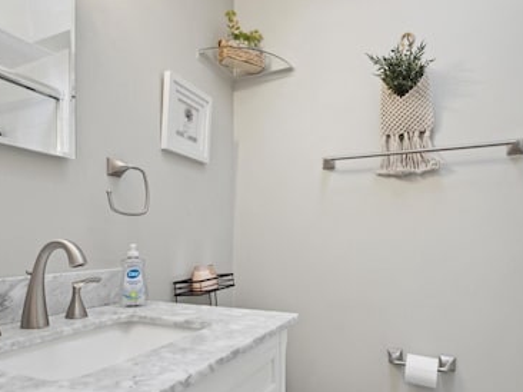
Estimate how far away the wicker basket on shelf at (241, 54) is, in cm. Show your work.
Endpoints: (217, 53), (265, 64)
Real span ≈ 22.0 cm
Span in pixels = √((265 − 217)² + (64 − 53)²) = 49 px
Focal length ≈ 390 px
Distance from the camera = focal length × real span ÷ span in pixels = 390 × 22.0 ÷ 49 = 175.1 cm
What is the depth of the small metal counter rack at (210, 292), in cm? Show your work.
Endpoints: (172, 295), (234, 286)
Real span ≈ 25.0 cm
Span in pixels = √((234 − 172)² + (295 − 286)²) = 63 px
Distance from the camera = focal length × real span ÷ span in pixels = 390 × 25.0 ÷ 63 = 154.8 cm
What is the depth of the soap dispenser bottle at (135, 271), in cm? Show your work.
Endpoints: (134, 243), (134, 306)
Real span ≈ 19.1 cm
Span in pixels = 306 − 243 = 63 px
Distance from the camera = focal length × real span ÷ span in pixels = 390 × 19.1 ÷ 63 = 118.2 cm
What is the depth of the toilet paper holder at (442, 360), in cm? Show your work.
Endpoints: (386, 355), (456, 364)
Real span ≈ 27.8 cm
Span in pixels = √((456 − 386)² + (364 − 355)²) = 71 px
Distance from the camera = focal length × real span ÷ span in pixels = 390 × 27.8 ÷ 71 = 152.7 cm
